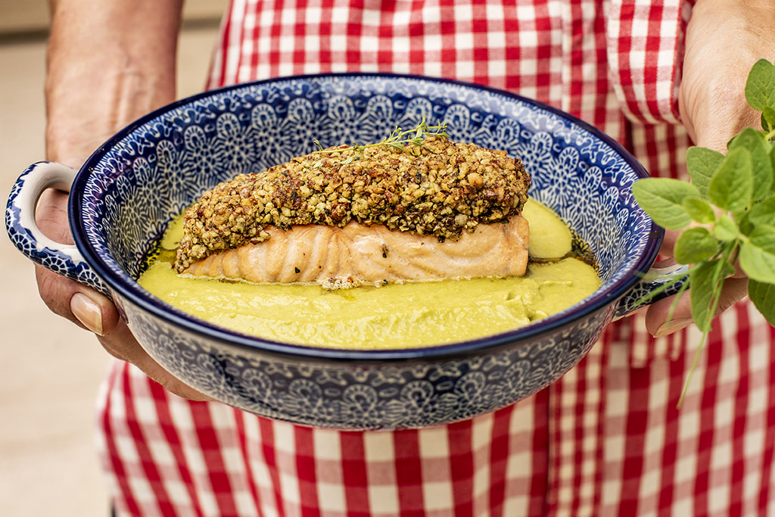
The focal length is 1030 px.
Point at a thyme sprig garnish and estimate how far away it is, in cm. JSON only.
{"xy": [390, 139], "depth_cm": 41.5}
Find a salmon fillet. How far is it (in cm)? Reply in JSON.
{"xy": [364, 216], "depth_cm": 39.7}
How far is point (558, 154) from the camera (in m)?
0.43
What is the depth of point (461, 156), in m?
0.41
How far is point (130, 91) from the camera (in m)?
0.51
